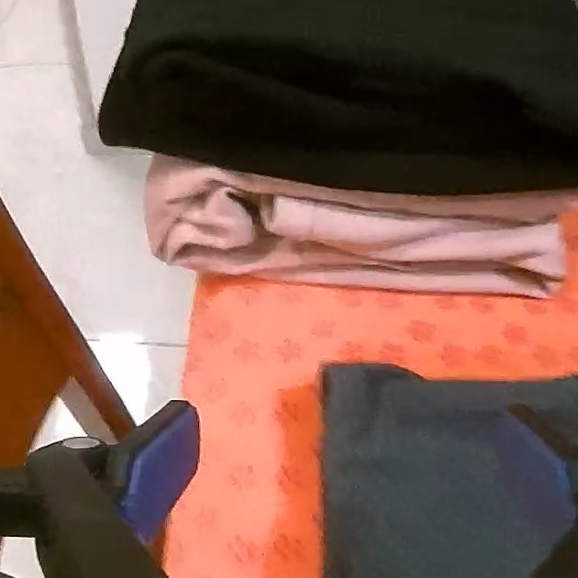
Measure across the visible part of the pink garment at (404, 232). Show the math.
Actual size ~ 18.8 cm
Opposite edges: (145, 211), (564, 246)
Size in pixels = sqrt((564 - 145)**2 + (246 - 211)**2) = 420 px
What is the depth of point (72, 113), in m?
1.501
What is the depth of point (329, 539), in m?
0.229
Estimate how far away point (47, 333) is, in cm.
44.8
